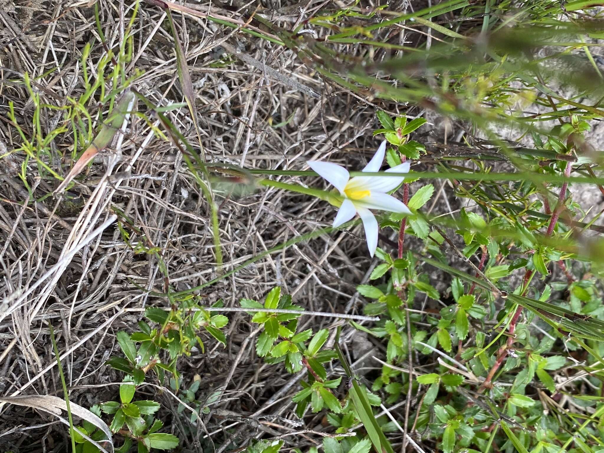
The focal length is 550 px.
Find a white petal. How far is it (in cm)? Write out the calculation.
Position in the image: (381, 180)
Endpoints: (349, 186), (408, 171)
Size in pixels = sqrt((408 - 349)**2 + (186 - 171)**2) = 61 px
Actual size ~ 1.8 cm
Distance from the camera = focal length * actual size / size in pixels = 550 * 1.8 / 61 = 16.2 cm
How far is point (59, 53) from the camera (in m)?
0.21
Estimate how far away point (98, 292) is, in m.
0.22
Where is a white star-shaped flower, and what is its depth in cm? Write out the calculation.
Position in the image: (364, 192)
Endpoints: (307, 160), (410, 212)
Size in pixels = sqrt((410 - 307)**2 + (212 - 160)**2) = 115 px
Actual size ~ 3.4 cm
Distance from the camera = focal length * actual size / size in pixels = 550 * 3.4 / 115 = 16.3 cm
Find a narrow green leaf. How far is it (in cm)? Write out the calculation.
Position in the image: (127, 346)
Endpoints: (120, 330), (134, 363)
Size in pixels = sqrt((134 - 120)**2 + (363 - 330)**2) = 36 px
Actual size ~ 1.3 cm
Distance from the camera = focal length * actual size / size in pixels = 550 * 1.3 / 36 = 19.9 cm
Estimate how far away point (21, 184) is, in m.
0.21
